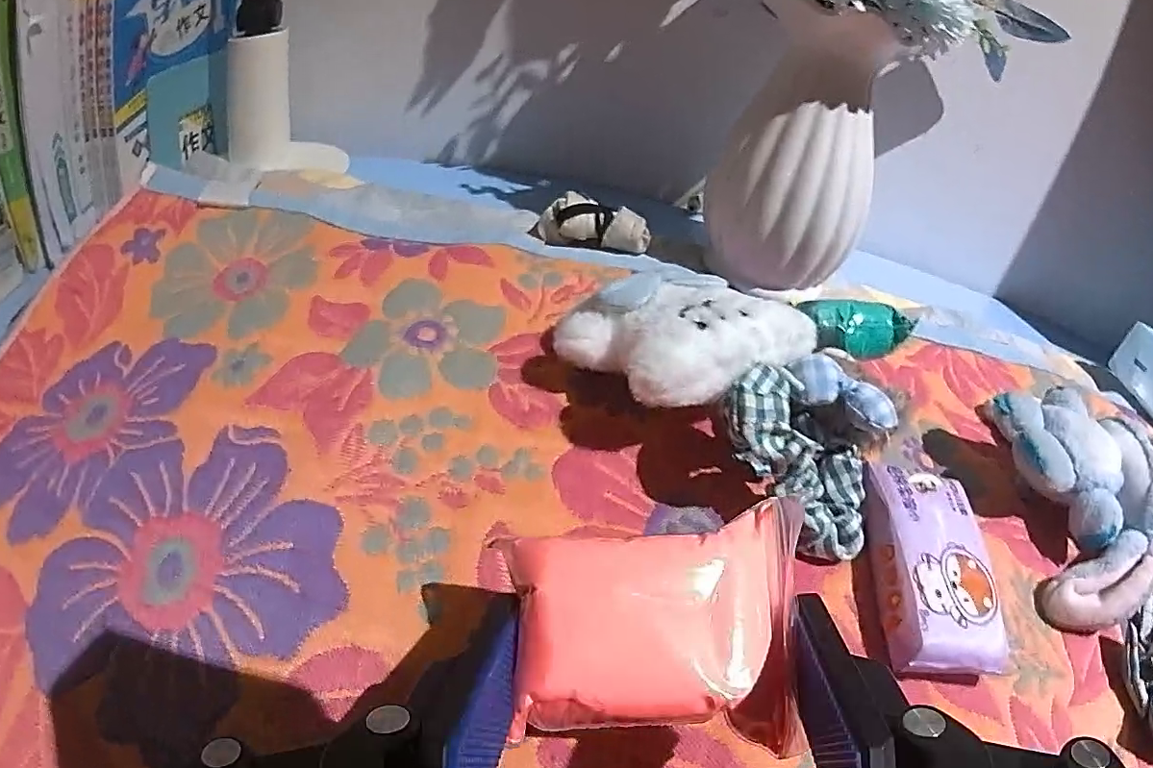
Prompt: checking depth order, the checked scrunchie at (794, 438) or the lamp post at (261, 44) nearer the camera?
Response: the checked scrunchie

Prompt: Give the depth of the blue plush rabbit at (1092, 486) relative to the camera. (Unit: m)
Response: roughly 0.21 metres

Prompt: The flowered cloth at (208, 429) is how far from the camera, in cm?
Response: roughly 17 centimetres

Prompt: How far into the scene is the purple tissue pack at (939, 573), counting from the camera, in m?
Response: roughly 0.17 metres

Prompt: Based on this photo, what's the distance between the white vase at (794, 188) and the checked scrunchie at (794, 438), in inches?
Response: roughly 6 inches

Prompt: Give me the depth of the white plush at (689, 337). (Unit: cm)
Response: roughly 18 centimetres

